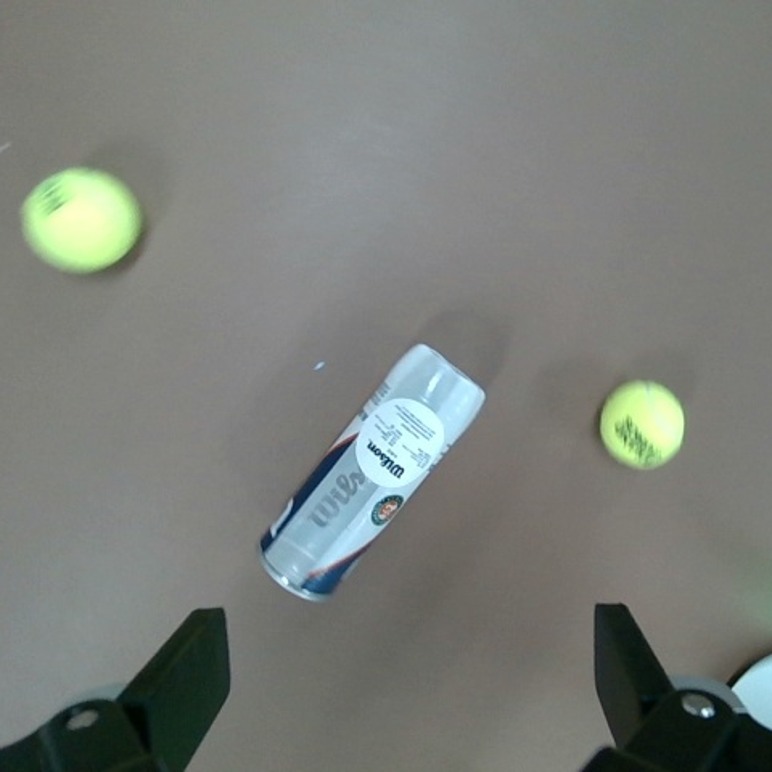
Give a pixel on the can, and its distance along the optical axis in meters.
x=373, y=470, 0.469 m

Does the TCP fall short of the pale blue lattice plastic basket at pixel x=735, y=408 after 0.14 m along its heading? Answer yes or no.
can't see any pale blue lattice plastic basket

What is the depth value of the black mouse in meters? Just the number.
not in frame

